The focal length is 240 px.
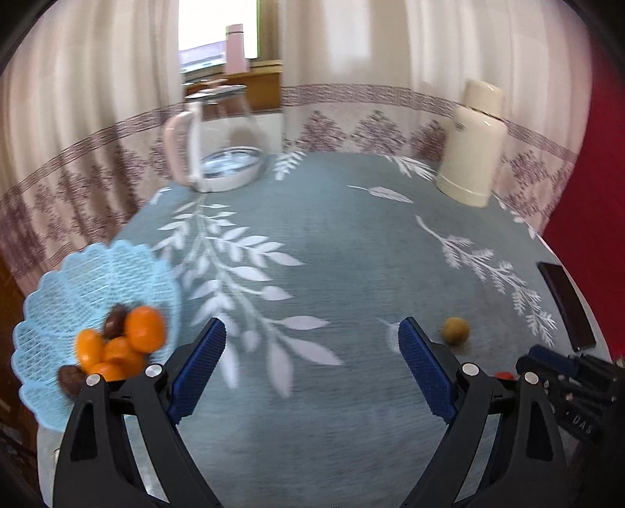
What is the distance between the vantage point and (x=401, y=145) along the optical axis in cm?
55.2

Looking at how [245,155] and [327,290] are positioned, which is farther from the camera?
[245,155]

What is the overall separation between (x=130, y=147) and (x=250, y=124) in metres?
0.381

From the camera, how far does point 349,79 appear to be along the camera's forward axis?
465mm

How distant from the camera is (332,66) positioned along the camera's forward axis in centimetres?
44.2

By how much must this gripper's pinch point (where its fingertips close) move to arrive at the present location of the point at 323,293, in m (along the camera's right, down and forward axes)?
(0.013, 0.002, 0.107)

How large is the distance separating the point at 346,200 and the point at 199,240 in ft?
0.743

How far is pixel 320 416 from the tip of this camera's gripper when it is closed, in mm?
84

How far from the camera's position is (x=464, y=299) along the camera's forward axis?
222 millimetres

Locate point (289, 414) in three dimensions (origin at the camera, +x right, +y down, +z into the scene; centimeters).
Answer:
(-1.5, 11.5, 14.8)

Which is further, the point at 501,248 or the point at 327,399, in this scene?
the point at 501,248

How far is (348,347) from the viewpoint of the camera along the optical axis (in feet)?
0.630

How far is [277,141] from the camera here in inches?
23.03

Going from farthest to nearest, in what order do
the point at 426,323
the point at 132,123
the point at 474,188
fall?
the point at 132,123, the point at 474,188, the point at 426,323

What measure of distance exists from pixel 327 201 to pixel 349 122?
1.043 ft

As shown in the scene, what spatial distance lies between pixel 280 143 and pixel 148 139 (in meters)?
0.368

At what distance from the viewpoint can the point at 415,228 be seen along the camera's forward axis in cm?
31.4

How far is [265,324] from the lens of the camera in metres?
0.209

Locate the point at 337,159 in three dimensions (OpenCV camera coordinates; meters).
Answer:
(0.061, -0.215, 0.500)

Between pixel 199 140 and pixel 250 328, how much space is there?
1.072 feet

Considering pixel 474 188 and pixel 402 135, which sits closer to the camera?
pixel 474 188

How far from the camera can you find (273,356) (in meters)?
0.186

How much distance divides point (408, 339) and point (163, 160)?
2.229ft

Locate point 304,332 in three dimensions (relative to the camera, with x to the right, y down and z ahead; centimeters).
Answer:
(-0.5, 6.7, 20.4)

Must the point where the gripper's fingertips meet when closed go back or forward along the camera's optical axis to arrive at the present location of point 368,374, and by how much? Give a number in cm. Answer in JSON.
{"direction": "forward", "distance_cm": 4.2}

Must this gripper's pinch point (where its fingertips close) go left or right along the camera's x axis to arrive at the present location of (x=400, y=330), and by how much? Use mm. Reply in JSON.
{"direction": "right", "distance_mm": 45}

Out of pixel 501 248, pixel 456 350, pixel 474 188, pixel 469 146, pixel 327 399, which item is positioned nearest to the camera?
pixel 327 399
